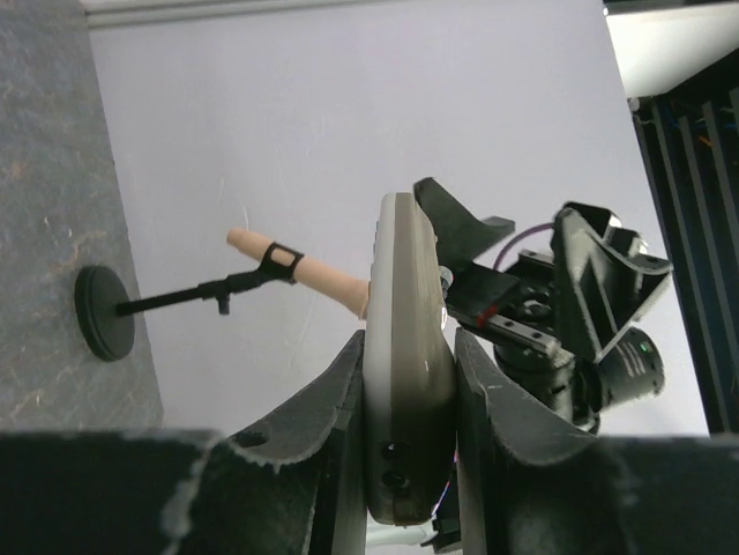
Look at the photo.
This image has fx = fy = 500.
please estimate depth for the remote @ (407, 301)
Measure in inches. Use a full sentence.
From where the picture was taken, the remote @ (407, 301) is about 5 in away.
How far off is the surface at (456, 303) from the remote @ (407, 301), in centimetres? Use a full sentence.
The distance separating the remote @ (407, 301) and the surface at (456, 303) is roughly 20 cm.
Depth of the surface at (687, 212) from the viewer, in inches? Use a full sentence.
In camera coordinates, the surface at (687, 212) has a depth of 87 in.
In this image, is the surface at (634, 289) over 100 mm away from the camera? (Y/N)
Y
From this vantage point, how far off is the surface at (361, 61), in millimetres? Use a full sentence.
Measured from the camera, the surface at (361, 61) is 905 mm away.
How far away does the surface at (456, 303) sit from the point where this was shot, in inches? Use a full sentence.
The surface at (456, 303) lies at roughly 13 in from the camera.
